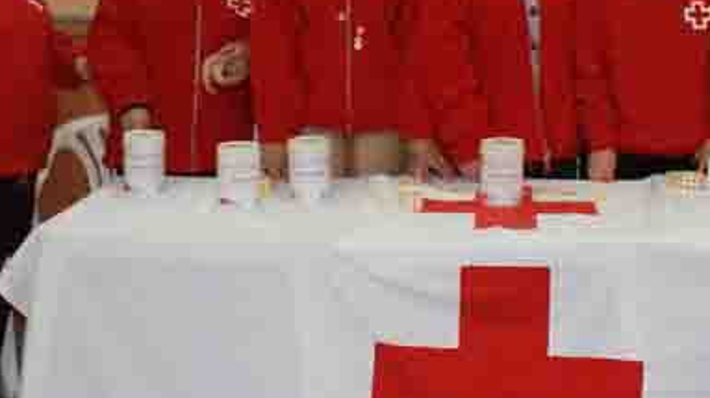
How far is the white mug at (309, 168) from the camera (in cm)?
279.1
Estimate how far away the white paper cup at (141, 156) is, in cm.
283.4
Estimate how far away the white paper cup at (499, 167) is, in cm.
277.0
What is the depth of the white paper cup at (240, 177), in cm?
275.4
